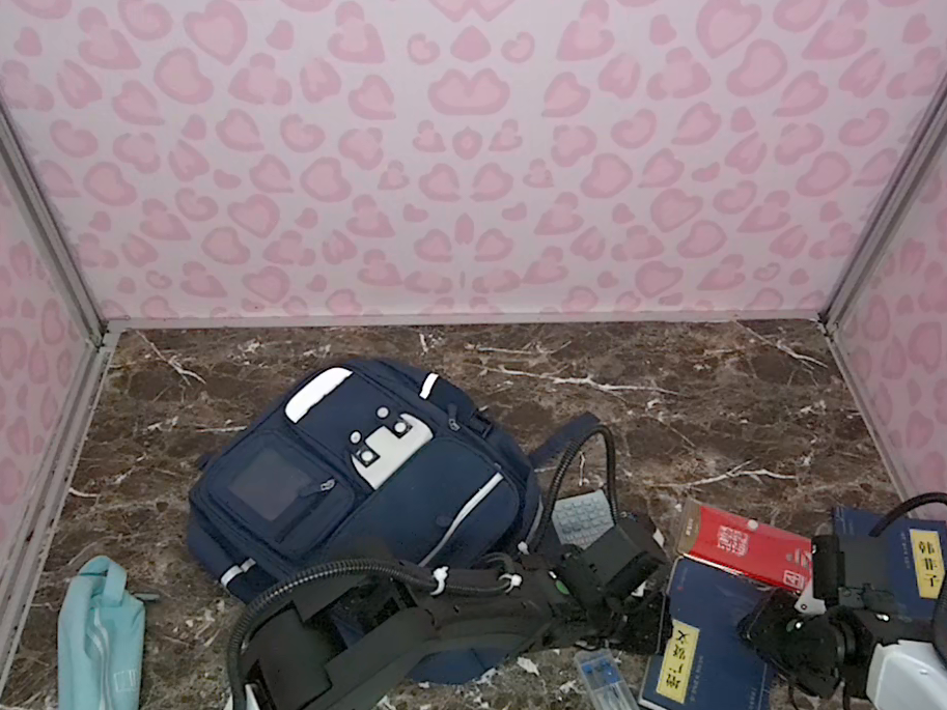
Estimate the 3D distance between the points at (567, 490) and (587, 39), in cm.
56.7
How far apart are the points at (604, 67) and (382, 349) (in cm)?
50.3
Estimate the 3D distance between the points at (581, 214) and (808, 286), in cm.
40.7
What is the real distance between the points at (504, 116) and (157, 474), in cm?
66.7
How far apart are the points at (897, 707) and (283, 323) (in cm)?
94.7
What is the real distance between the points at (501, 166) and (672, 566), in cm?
57.1
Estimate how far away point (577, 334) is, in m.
1.218
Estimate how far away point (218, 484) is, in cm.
97.4
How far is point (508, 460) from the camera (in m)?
1.006
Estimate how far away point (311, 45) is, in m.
0.940
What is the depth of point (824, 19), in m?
0.916
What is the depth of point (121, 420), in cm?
111.9
